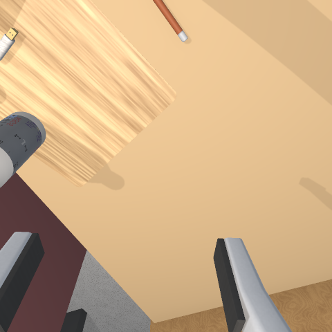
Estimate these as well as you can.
Seen from the camera, which is farther off, the plug at <3, 45> or point <151, 230>? Format: JSON
Answer:
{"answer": "point <151, 230>"}
From the camera's point of view, which is nearer: point <293, 94> or point <55, 238>? Format: JSON
Answer:
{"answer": "point <293, 94>"}
Give me the direct distance from the plug at <3, 45> to point <51, 295>. Measure in millimetres. No need to be exact. Format: JSON
Answer:
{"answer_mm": 797}
Pick the nearer of point <174, 49> and point <105, 328>. Format: JSON
Answer:
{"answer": "point <174, 49>"}
is point <111, 40> nearer to camera compared to point <51, 295>
Format: JSON
Answer:
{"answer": true}
I'm wondering how far point <111, 40> is from point <151, 230>. Measure in millimetres. No need to be exact. Format: JSON
Answer:
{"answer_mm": 339}
